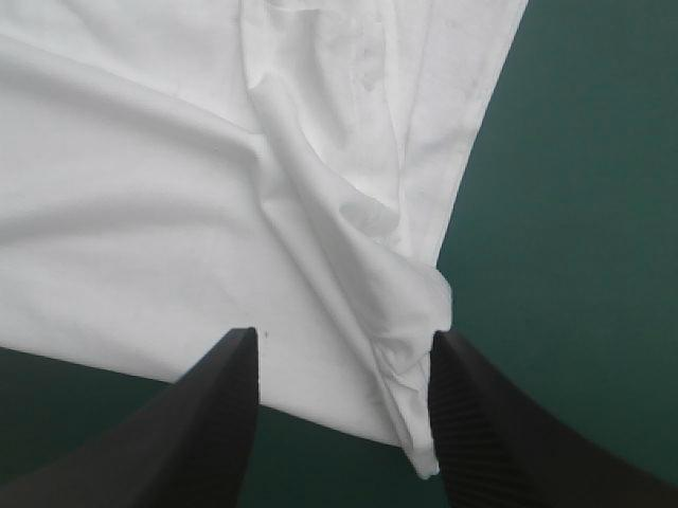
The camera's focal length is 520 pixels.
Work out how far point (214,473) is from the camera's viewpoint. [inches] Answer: Roughly 3.5 inches.
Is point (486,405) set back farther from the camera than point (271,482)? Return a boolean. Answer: False
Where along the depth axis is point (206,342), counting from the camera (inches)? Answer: I'd estimate 11.5 inches.
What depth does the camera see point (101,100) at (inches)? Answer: It's about 11.5 inches away.
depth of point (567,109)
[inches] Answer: 10.7 inches from the camera.
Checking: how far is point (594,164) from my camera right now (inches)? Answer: It's 10.7 inches away.
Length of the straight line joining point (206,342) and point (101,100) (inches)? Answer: About 5.8 inches, straight-line.
